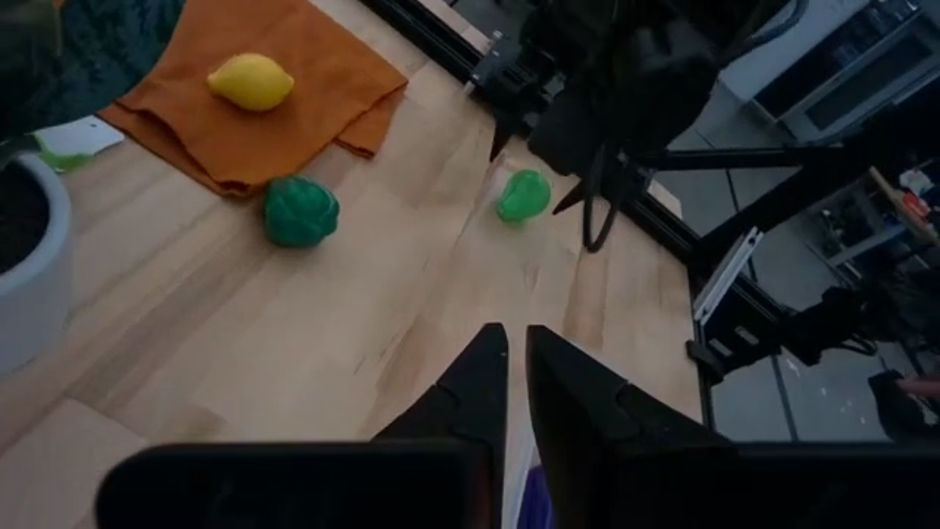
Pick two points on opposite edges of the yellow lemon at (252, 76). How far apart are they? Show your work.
Real size: about 4.3 cm
Edges: (239, 104), (263, 56)
Size in the image = sqrt((263 - 239)^2 + (104 - 56)^2) = 54 px
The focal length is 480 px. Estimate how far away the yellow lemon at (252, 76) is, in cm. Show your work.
Depth = focal length * real size / size in the image = 480 * 4.3 / 54 = 38.2 cm
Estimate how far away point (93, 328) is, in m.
0.247
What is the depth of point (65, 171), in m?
0.281
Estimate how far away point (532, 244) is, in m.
0.513
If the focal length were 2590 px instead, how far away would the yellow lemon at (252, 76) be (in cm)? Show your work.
Depth = focal length * real size / size in the image = 2590 * 4.3 / 54 = 206.2 cm
